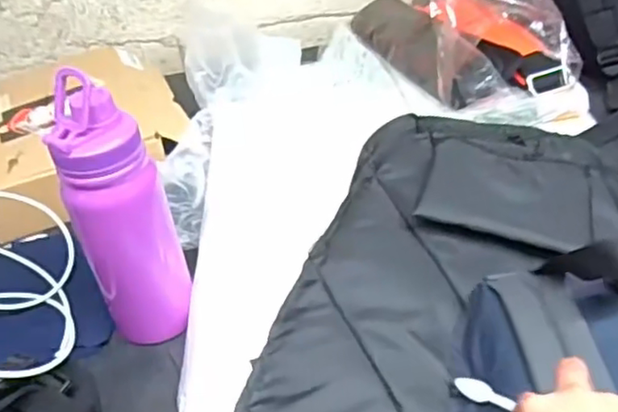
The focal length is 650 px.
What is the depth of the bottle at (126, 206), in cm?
54.4
